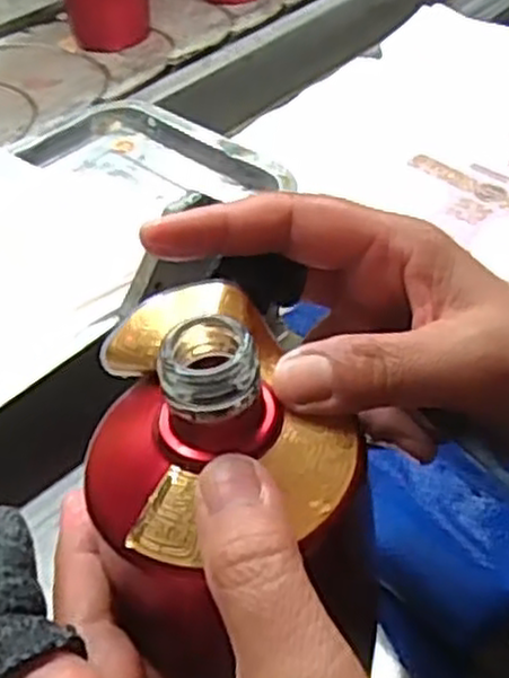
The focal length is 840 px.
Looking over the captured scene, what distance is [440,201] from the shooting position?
0.586 m

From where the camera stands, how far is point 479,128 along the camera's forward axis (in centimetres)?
63.5

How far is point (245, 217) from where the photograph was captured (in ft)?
0.833

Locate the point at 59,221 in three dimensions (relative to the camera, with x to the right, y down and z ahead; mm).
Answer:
(-124, -77, 540)

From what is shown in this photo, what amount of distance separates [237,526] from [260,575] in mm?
13

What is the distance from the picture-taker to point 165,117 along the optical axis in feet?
1.949

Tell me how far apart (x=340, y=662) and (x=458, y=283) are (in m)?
0.119

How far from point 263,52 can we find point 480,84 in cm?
19.0

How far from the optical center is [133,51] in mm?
761

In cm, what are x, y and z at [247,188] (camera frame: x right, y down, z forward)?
(-0.4, -9.8, 53.7)

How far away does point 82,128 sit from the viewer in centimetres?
60.6

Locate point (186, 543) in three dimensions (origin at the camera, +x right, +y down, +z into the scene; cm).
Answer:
(-1.7, 5.0, 21.6)

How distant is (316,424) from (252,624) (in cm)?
6.1

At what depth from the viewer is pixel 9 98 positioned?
71.4cm

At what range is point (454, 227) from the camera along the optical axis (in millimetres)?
564

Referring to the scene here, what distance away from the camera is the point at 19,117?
68.5 cm
